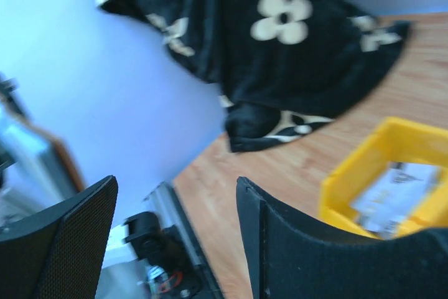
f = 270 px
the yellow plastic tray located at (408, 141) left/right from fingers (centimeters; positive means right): 32.0
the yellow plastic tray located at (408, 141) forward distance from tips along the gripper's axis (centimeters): 17.1
